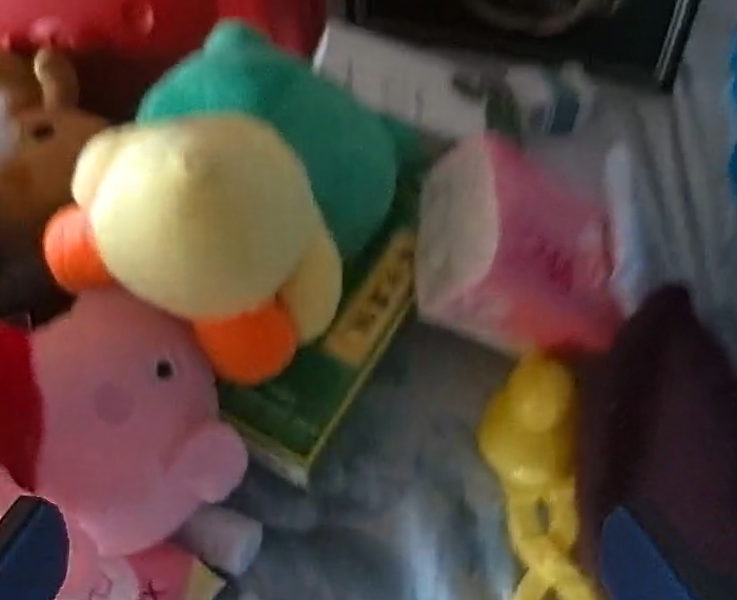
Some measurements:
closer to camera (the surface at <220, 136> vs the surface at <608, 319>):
The surface at <220, 136>
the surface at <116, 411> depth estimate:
21.2 cm
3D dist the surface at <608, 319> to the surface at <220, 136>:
18.9 cm
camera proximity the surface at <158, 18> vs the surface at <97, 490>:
The surface at <97, 490>
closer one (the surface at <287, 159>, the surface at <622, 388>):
The surface at <287, 159>
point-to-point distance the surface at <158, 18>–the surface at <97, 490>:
27.2 cm
